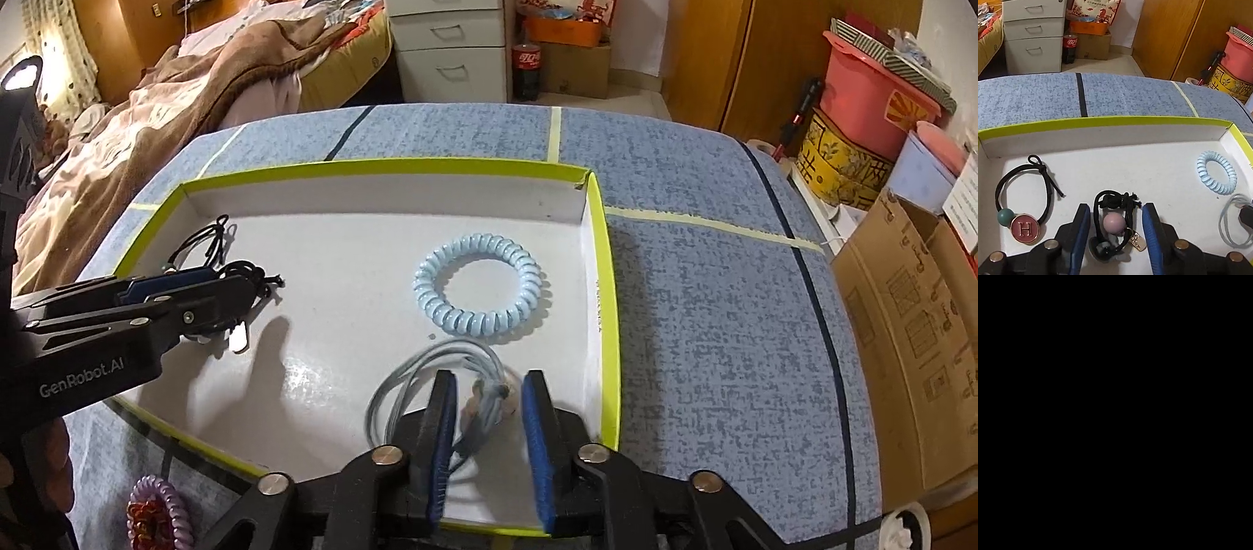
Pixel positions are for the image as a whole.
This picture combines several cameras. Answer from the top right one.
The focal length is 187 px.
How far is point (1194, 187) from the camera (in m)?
0.164
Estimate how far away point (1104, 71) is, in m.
1.248
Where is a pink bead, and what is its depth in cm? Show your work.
Pixel: (1115, 222)
Edge pixels: (1102, 224), (1126, 224)
Apparent size = 1126 − 1102 = 24 px
Physical size ≈ 1.6 cm
Depth = focal length × physical size / apparent size = 187 × 1.6 / 24 = 12.5 cm
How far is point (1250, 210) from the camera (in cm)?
13.3
